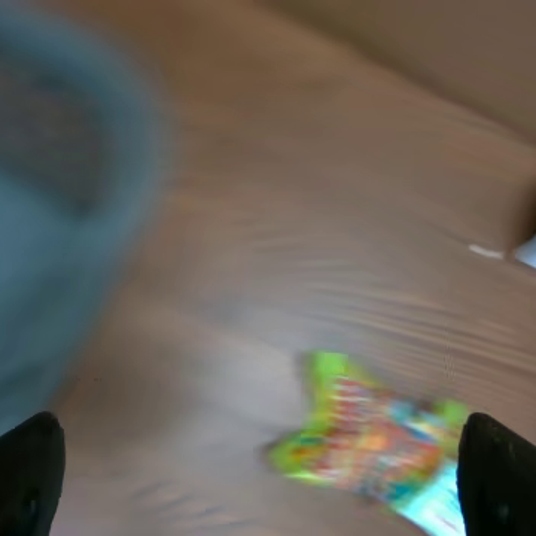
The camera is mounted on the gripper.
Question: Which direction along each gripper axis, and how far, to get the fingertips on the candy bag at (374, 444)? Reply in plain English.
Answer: The fingertips will meet the candy bag at (374, 444) after a gripper-frame move of 4.6 in right, 11.3 in down and 10.9 in forward.

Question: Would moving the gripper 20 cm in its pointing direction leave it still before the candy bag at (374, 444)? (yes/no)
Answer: Yes

